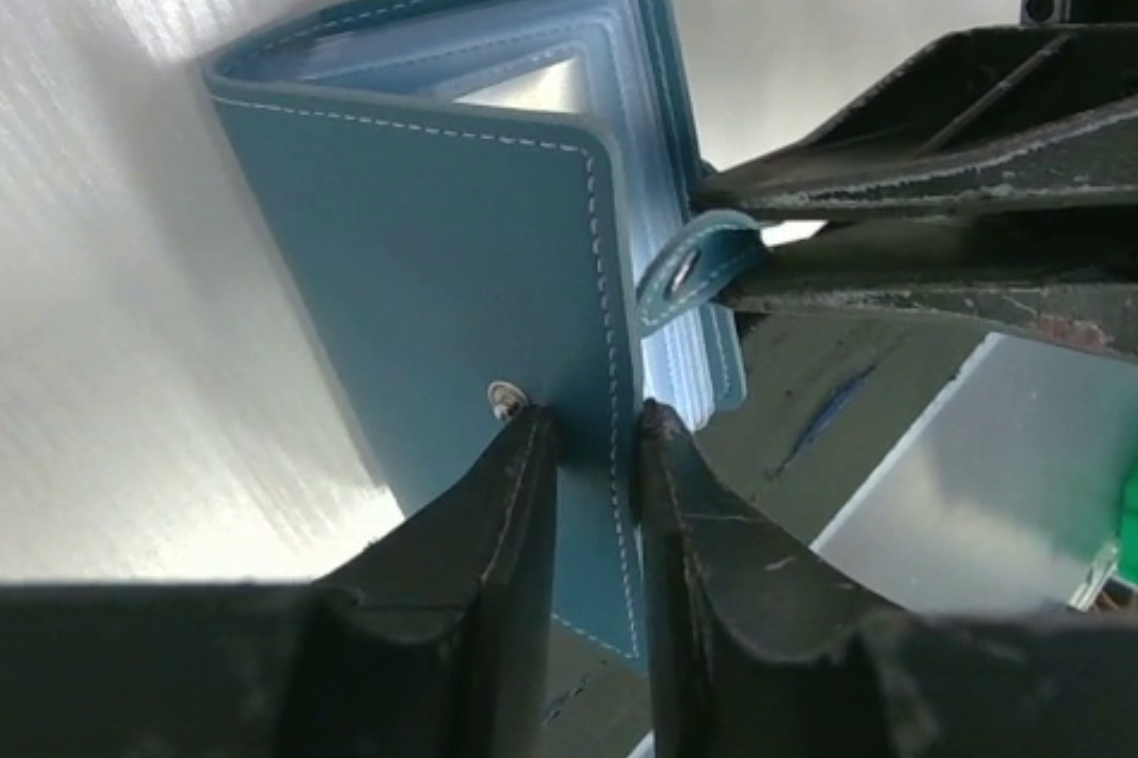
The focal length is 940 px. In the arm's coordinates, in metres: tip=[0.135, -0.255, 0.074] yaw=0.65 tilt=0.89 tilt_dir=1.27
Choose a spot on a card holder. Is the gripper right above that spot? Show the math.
Card holder: pixel (469, 156)
Where the gripper would land: (380, 317)
Offset right in the image ≈ -0.018 m, after correcting for the viewing angle (in raw pixels, the point is right of the landing spot)
Offset up in the image ≈ 0.047 m
Image right, in the arm's axes = (cos(yaw), sin(yaw)) = (cos(0.65), sin(0.65)) = (0.796, 0.605)
Image up, in the arm's axes = (-sin(yaw), cos(yaw)) = (-0.605, 0.796)
Move = offset right × image right + offset up × image up = -0.018 × (0.796, 0.605) + 0.047 × (-0.605, 0.796) = (-0.043, 0.027) m
New position = tip + move = (0.135, -0.255) + (-0.043, 0.027) = (0.092, -0.228) m
Distance to move = √((-0.043)² + 0.027²) = 0.051 m
Lined up (within 0.02 m)? 0.051 ≥ 0.02, so no
